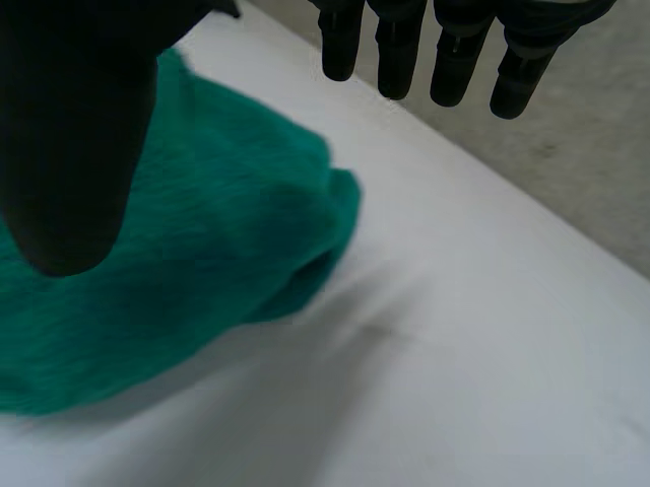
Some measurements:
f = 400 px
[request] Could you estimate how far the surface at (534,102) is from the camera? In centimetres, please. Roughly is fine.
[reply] 61 centimetres.
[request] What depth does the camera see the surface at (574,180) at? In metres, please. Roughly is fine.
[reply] 0.61 metres.
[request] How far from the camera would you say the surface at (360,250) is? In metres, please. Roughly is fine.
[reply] 0.32 metres.
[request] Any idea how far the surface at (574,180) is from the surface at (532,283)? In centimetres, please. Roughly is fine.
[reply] 30 centimetres.
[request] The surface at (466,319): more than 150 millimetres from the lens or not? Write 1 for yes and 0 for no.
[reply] 1
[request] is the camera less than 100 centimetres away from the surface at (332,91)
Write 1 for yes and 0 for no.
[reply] 1
